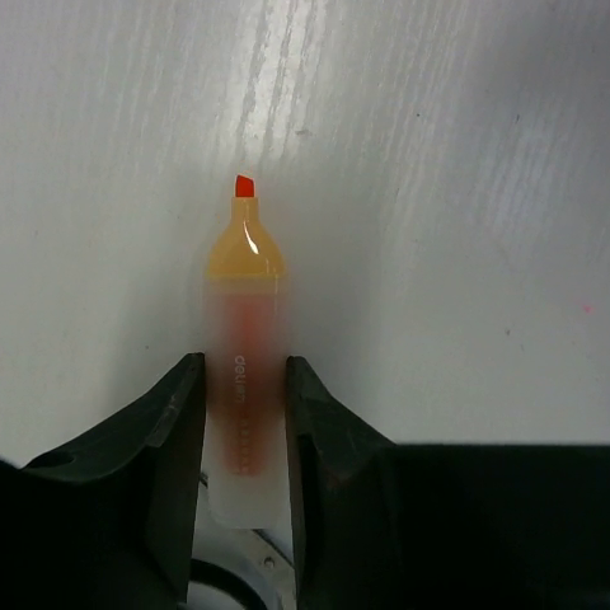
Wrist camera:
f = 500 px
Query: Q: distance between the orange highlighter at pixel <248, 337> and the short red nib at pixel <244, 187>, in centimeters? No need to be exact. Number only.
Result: 4
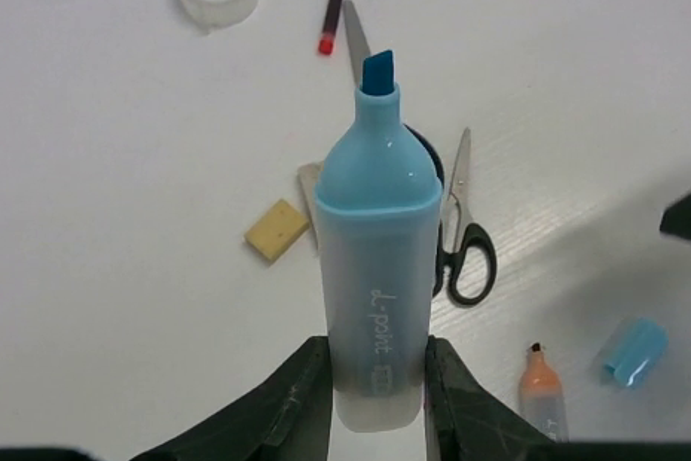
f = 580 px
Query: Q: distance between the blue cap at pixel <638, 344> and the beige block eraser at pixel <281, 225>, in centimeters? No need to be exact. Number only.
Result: 22
